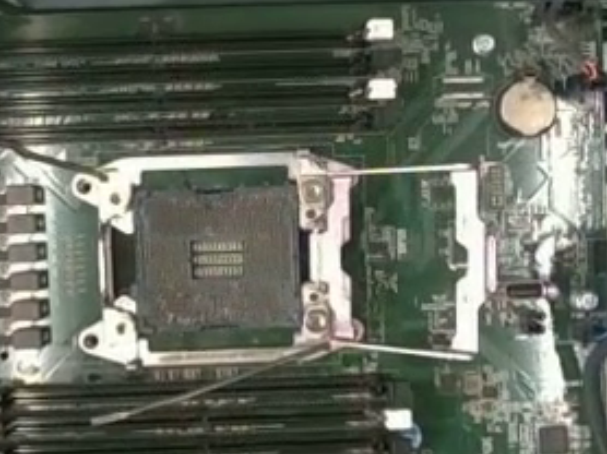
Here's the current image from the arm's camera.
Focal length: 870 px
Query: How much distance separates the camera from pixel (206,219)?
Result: approximately 31.3 centimeters
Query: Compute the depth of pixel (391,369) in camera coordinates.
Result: approximately 32.0 centimeters
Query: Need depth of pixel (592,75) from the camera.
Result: approximately 30.4 centimeters
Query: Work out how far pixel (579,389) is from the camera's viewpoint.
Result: approximately 32.2 centimeters
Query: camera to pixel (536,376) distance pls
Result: approximately 32.2 centimeters
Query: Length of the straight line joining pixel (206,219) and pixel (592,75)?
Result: approximately 14.6 centimeters
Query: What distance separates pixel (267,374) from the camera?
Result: approximately 31.6 centimeters
